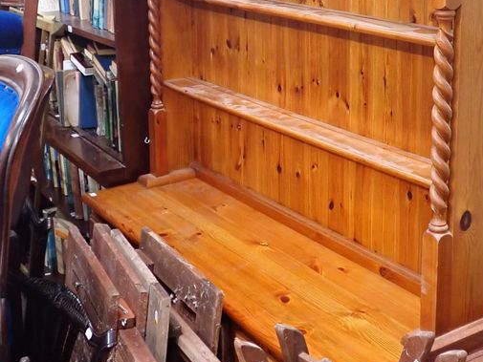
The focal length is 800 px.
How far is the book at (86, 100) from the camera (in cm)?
306.1
